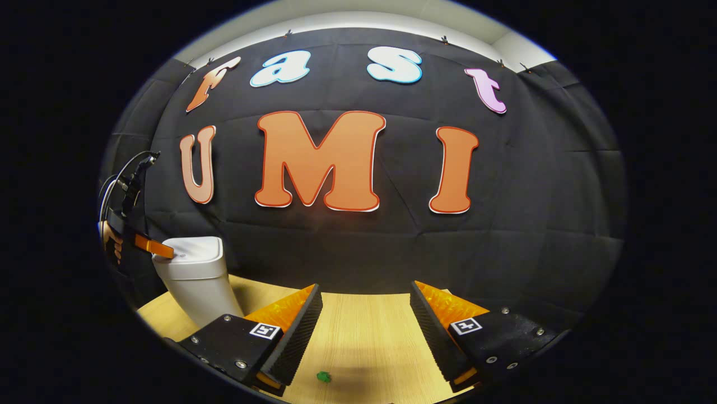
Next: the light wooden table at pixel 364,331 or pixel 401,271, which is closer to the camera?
the light wooden table at pixel 364,331
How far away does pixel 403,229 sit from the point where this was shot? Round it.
60 cm
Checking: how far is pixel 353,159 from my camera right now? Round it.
52 cm
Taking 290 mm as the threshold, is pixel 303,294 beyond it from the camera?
no
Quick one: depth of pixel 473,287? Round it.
71 cm
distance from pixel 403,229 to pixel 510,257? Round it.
67 cm
